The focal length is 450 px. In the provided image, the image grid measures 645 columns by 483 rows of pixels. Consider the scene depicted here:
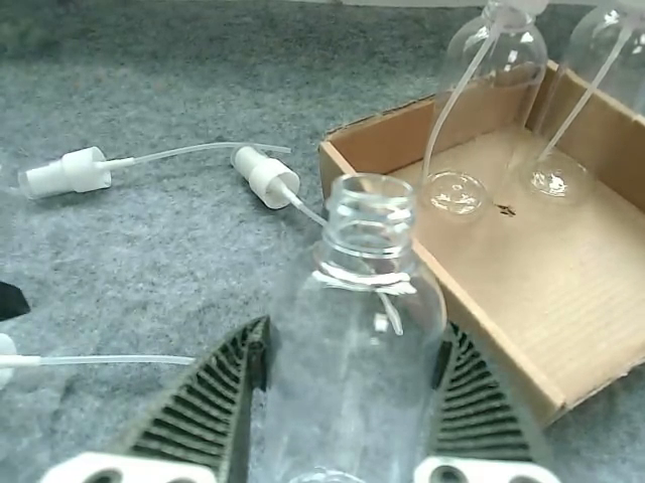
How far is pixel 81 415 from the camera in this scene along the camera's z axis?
0.596 feet

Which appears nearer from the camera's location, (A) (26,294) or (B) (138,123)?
(A) (26,294)

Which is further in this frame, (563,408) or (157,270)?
(157,270)

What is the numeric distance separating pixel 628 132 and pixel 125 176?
0.911ft

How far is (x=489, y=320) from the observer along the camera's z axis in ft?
0.529

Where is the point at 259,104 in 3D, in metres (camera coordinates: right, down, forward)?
(-0.051, -0.095, 0.312)

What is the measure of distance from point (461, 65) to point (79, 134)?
238 mm

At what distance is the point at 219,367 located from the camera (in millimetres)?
105

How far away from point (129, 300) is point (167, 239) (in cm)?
3.8

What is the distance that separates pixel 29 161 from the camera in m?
0.275

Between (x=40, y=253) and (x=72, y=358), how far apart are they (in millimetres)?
68

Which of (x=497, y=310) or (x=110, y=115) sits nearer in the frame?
(x=497, y=310)

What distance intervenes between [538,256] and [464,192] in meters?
0.049

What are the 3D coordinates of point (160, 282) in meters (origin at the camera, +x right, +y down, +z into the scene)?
(-0.084, 0.019, 0.220)

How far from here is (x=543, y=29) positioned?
14.77 inches

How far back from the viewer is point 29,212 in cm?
24.9

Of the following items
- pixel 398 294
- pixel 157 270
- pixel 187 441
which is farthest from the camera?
pixel 157 270

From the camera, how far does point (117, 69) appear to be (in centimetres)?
33.8

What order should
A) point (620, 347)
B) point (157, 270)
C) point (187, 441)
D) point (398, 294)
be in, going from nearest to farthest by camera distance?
point (187, 441), point (398, 294), point (620, 347), point (157, 270)

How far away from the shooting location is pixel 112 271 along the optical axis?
224 mm

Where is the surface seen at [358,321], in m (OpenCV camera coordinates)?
(0.006, 0.019, 0.106)

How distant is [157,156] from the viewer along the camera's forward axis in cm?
27.5

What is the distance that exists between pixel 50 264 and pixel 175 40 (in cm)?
21.9
